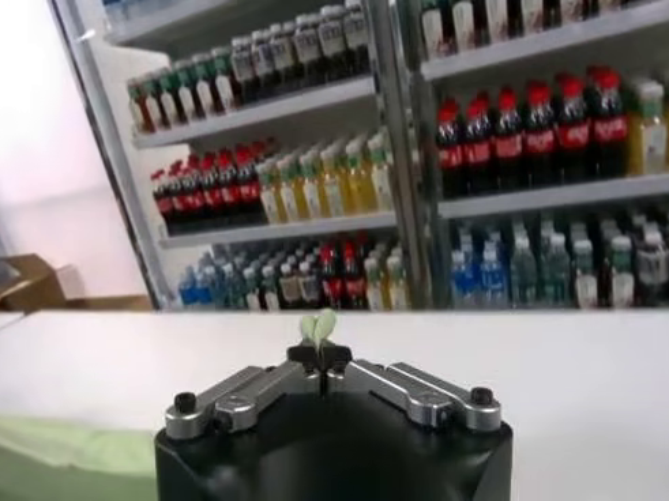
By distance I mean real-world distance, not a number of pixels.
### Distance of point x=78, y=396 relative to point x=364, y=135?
1080mm

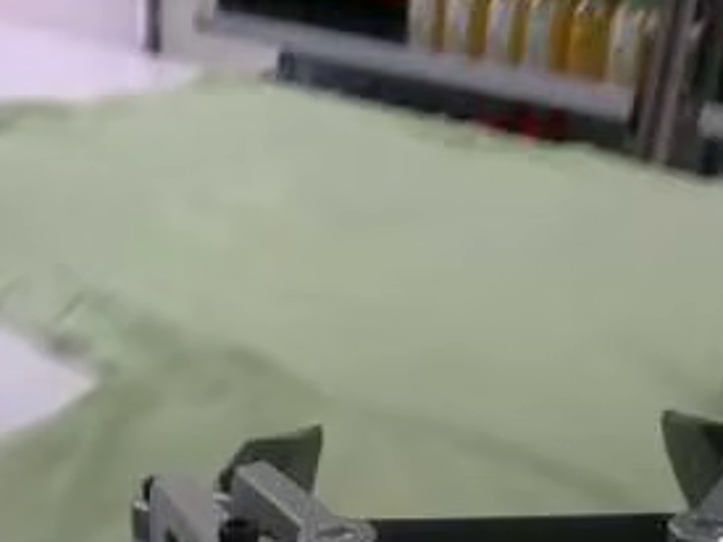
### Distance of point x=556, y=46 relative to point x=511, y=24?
83mm

